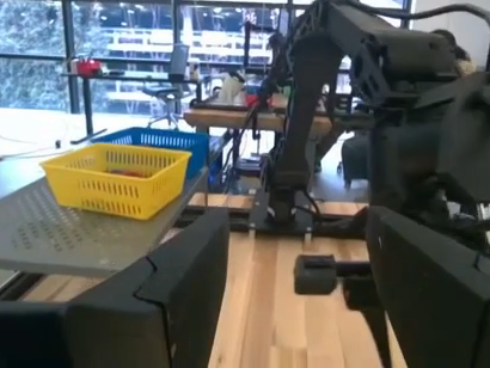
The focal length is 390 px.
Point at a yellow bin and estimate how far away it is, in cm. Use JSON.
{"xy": [112, 178], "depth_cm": 43.9}
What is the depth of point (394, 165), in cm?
28.6
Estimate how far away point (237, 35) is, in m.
4.17
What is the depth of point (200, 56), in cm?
422.9
